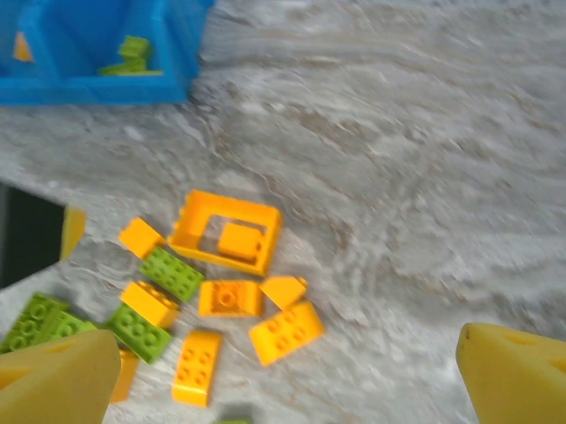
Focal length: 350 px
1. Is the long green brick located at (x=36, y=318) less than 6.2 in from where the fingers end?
No
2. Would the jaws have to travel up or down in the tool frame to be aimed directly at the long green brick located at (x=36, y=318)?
Down
